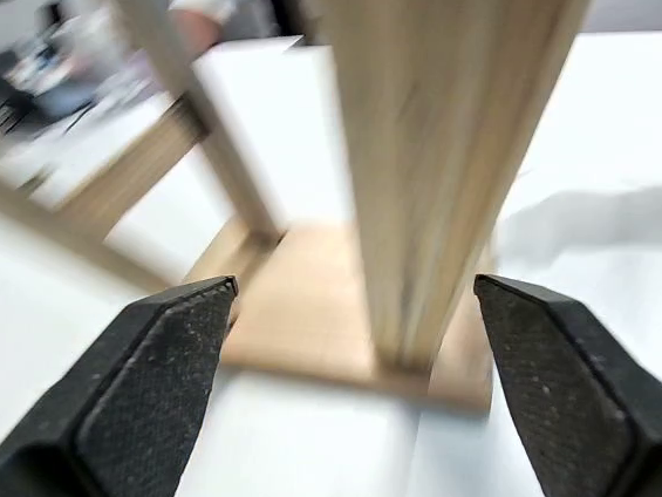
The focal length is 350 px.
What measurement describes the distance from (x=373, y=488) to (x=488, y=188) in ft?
0.53

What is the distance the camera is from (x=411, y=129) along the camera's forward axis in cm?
7.5

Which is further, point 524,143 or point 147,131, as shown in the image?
point 147,131

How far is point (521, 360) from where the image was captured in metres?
0.07

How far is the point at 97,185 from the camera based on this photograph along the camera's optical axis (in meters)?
0.18

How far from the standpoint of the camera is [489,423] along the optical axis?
0.18 meters

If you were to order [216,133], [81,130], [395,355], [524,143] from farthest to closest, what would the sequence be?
[81,130] > [216,133] > [395,355] > [524,143]

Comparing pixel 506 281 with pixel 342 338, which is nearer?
pixel 506 281

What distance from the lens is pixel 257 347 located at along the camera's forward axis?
0.22 metres

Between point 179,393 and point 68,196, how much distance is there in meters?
0.15

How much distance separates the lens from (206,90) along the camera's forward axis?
0.22 meters

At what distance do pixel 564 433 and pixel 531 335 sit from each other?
18 millimetres

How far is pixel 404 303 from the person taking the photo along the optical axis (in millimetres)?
138

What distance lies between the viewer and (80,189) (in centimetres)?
17.6

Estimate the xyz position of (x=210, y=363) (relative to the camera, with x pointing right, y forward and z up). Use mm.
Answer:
(-29, 85, -28)

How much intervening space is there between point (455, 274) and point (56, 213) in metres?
0.18

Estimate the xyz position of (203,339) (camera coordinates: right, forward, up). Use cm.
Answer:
(-2.9, 8.3, -2.1)

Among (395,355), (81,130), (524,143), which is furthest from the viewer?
(81,130)

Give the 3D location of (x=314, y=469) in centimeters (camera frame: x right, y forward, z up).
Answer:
(-0.9, 18.3, -11.6)

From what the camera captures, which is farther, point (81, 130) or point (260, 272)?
point (81, 130)

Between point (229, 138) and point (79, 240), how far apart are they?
0.11 m

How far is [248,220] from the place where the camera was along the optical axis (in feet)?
0.96

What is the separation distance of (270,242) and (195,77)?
0.426 feet
